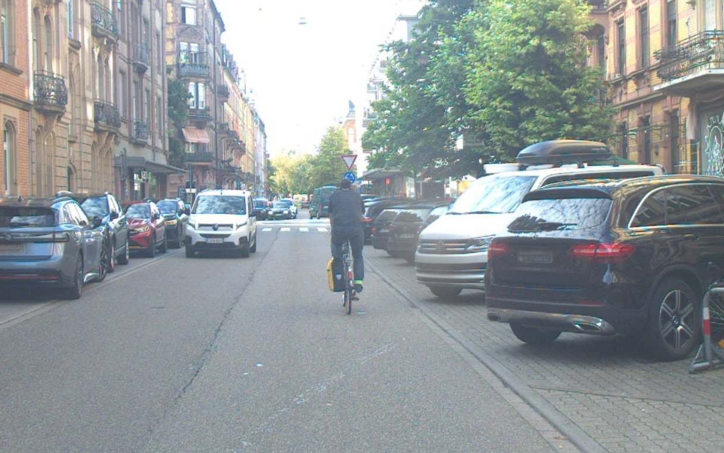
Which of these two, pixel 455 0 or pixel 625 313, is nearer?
pixel 625 313

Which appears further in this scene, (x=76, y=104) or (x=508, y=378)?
(x=76, y=104)

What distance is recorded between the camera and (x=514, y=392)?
25.6 ft

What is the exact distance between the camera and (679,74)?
2796 centimetres

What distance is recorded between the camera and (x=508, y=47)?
31784 millimetres

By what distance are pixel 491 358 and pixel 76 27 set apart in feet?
93.4

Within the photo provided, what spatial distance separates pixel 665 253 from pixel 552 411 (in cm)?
237

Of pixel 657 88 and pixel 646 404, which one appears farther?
pixel 657 88

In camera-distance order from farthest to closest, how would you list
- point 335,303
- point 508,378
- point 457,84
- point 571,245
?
point 457,84 → point 335,303 → point 571,245 → point 508,378

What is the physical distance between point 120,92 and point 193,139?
1462 inches

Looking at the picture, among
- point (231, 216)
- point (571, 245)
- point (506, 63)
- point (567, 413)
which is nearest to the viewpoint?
point (567, 413)

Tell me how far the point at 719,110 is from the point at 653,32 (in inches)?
193

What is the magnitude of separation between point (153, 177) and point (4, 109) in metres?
25.0

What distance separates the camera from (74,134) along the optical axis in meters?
34.2

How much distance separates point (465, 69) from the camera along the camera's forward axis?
38063 mm

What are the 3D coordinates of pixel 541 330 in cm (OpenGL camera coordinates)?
(186, -103, -1002)

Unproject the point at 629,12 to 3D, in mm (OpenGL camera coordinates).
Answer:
(9667, 7381, -34680)

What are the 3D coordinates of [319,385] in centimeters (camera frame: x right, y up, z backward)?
(-36, -127, -803)

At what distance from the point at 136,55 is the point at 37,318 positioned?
35.0 metres

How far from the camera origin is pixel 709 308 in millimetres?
8216

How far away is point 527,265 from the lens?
9185 mm

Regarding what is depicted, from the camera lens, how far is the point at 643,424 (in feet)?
21.5

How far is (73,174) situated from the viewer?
112 ft
